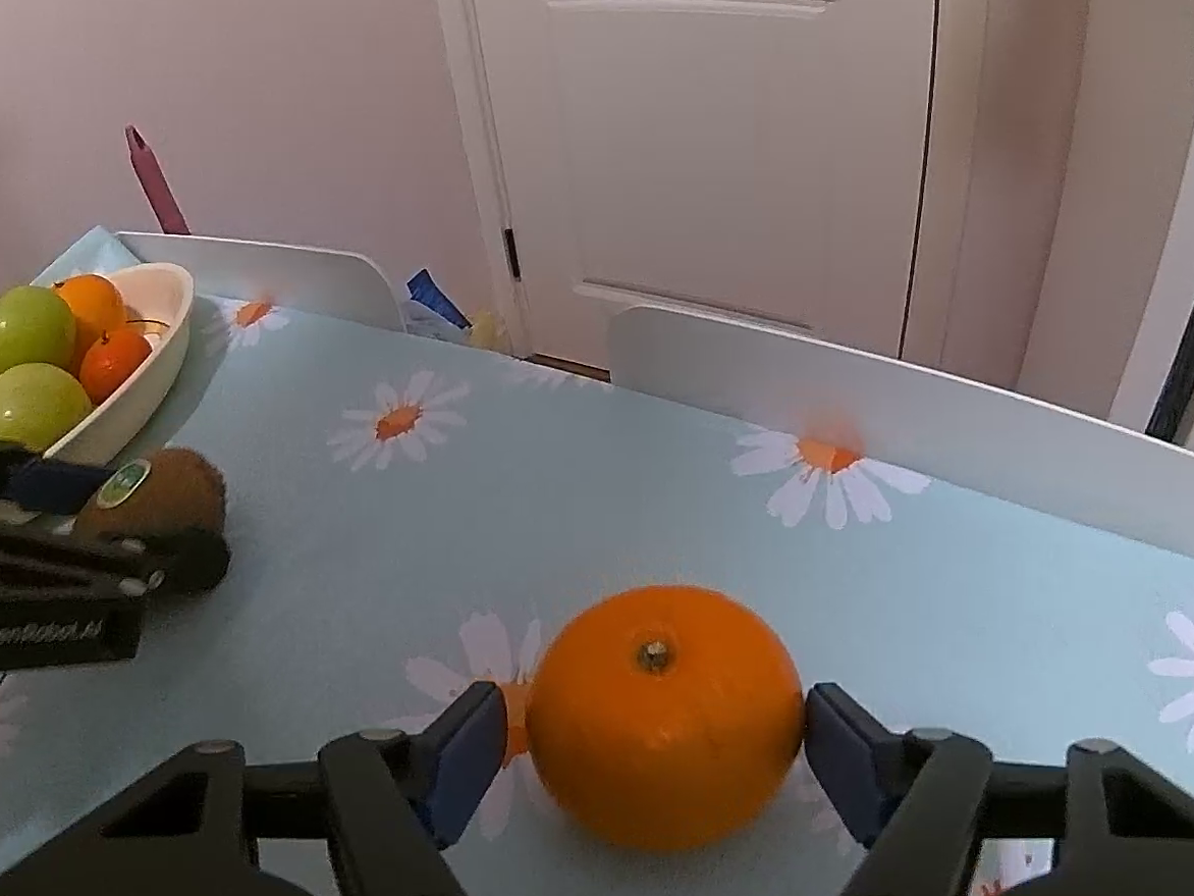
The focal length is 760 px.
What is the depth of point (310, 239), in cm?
104.8
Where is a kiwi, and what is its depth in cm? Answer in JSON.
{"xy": [167, 498], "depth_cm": 20.2}
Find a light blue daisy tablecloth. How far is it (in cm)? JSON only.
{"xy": [641, 504], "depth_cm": 23.1}
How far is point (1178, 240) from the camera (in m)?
0.200
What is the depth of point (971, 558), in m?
0.205
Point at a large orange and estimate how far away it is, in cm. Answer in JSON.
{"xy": [663, 713], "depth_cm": 12.0}
